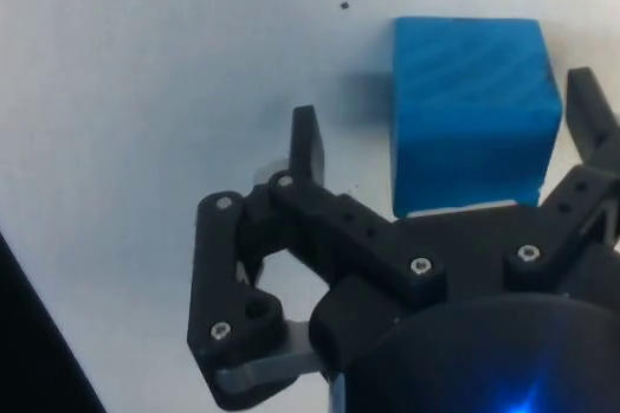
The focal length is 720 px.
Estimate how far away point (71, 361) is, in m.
0.42
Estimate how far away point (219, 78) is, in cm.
27.0
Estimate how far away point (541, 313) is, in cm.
11.7
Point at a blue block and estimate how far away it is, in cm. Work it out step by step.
Pixel: (470, 111)
Opposite edges: (392, 117), (560, 117)
Apparent size = 560 − 392 = 168 px
Actual size ≈ 5.1 cm
Distance from the camera = focal length × actual size / apparent size = 720 × 5.1 / 168 = 21.9 cm
